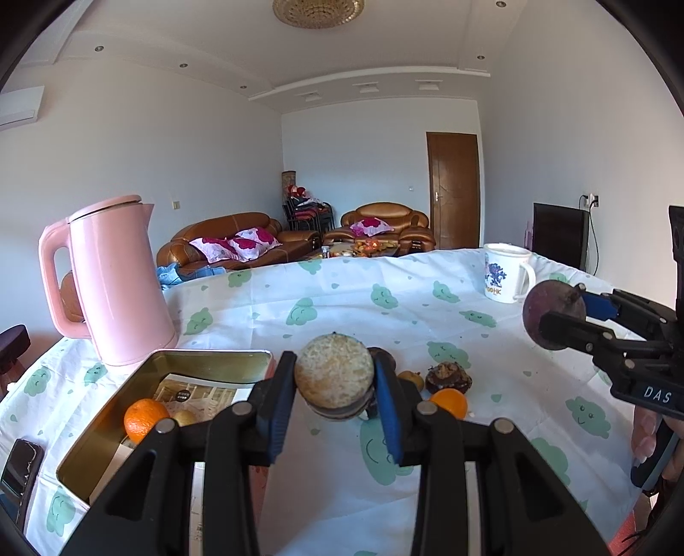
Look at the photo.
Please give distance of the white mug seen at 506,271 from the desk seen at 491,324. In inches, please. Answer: 4.7 inches.
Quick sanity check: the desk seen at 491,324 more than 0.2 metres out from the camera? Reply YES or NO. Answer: YES.
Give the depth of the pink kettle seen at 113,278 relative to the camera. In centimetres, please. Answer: 24.2 centimetres.
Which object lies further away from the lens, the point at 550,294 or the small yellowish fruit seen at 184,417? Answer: The small yellowish fruit seen at 184,417.
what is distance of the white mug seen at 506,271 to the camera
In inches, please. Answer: 15.2 inches.
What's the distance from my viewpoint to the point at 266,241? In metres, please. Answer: 2.997 metres.
